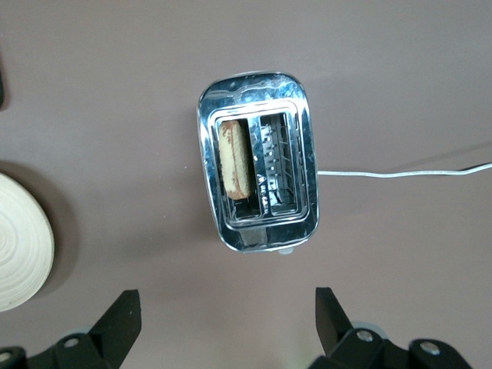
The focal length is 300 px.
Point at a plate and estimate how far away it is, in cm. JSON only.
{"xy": [23, 242], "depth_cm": 59.0}
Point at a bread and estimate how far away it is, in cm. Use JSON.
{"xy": [234, 161], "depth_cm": 40.9}
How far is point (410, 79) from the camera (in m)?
0.557
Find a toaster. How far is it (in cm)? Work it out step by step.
Position in the image: (259, 161)
Endpoints: (247, 73), (270, 250)
Span in pixels = sqrt((270 - 247)^2 + (250 - 73)^2) = 178 px
Physical span: about 24.6 cm
Depth = focal length * physical span / span in pixels = 300 * 24.6 / 178 = 41.5 cm
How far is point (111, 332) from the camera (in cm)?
11.8
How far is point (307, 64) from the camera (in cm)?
55.1
